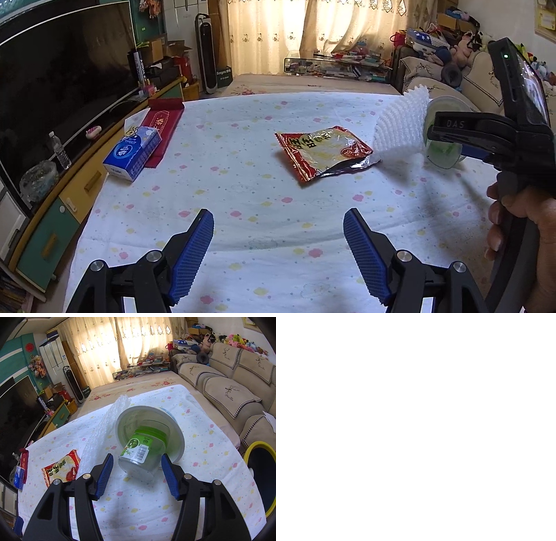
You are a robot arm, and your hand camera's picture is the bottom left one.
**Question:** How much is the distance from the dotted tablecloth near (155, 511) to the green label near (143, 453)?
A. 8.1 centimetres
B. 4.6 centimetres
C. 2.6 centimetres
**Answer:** A

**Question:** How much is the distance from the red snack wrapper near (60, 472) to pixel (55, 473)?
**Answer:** 1.8 centimetres

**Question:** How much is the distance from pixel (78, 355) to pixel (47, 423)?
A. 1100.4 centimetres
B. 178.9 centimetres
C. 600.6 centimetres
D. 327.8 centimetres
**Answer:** B

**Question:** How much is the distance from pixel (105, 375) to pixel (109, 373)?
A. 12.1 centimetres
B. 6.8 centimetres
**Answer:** A

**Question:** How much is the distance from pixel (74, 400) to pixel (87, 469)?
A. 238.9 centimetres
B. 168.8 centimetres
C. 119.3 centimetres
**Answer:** A

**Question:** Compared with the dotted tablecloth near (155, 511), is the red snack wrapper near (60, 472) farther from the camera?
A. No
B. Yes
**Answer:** B

